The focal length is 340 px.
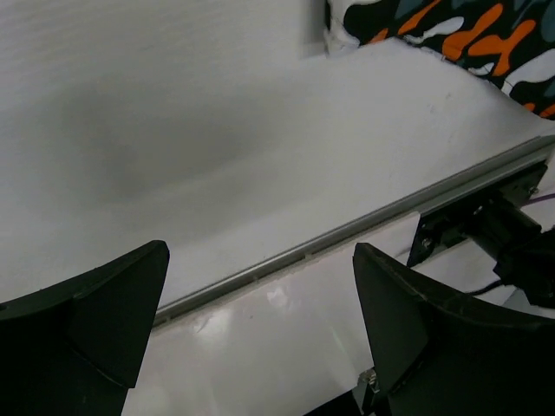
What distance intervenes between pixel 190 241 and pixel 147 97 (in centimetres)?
11.9

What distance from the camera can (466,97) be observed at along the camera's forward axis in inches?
11.44

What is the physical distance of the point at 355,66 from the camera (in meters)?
0.223

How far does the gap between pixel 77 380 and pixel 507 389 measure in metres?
0.093

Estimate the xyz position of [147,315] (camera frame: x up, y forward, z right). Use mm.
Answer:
(-40, 129, -47)

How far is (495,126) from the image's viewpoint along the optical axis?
0.339 m

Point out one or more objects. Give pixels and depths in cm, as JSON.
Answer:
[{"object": "metal rail", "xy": [347, 230], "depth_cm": 35.1}]

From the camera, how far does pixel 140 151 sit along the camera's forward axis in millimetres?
200

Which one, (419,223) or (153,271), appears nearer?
(153,271)

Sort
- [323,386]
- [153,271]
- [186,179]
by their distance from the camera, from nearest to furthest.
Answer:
[153,271]
[186,179]
[323,386]

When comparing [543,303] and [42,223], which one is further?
[543,303]

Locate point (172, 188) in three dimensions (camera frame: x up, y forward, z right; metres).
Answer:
(0.015, 0.226, -0.066)

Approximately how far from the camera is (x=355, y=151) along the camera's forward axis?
0.910 ft

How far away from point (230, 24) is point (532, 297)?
1.297 ft

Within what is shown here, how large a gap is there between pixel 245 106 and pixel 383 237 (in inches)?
9.49

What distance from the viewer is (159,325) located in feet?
1.065

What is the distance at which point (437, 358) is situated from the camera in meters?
0.074

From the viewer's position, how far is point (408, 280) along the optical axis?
9.8cm
